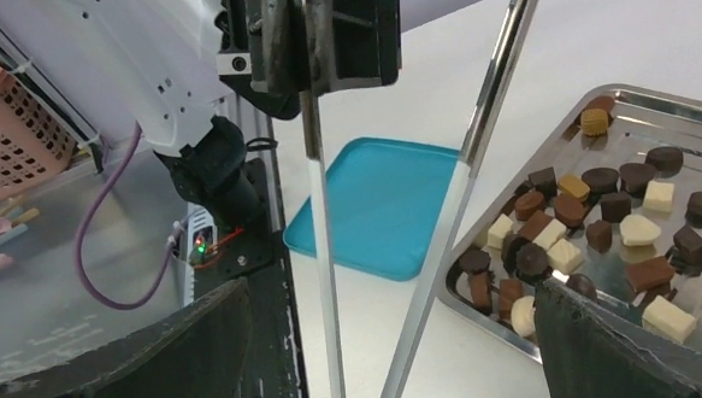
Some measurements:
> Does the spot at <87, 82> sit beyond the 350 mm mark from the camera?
yes
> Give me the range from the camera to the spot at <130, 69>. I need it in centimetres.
about 50.3 cm
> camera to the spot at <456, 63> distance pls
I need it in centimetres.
about 75.1 cm
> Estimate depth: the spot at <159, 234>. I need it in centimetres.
about 72.6 cm
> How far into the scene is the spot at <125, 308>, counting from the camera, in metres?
about 0.623 m
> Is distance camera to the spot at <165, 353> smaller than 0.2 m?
yes
